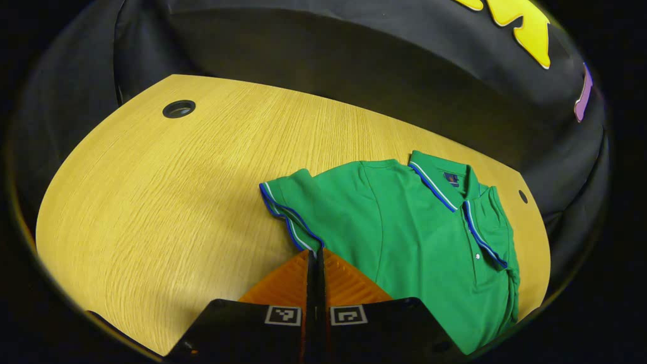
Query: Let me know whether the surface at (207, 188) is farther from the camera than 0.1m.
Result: Yes
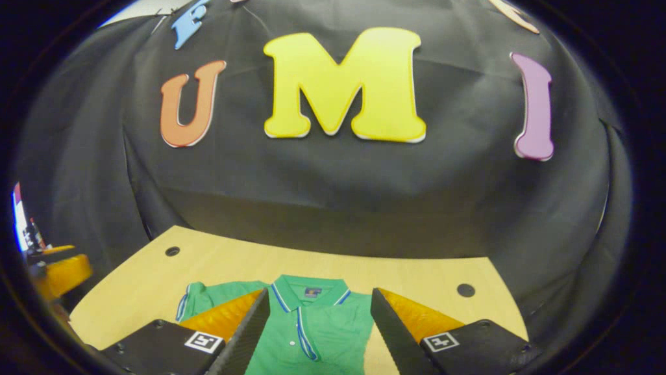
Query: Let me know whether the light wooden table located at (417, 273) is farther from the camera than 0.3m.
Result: Yes
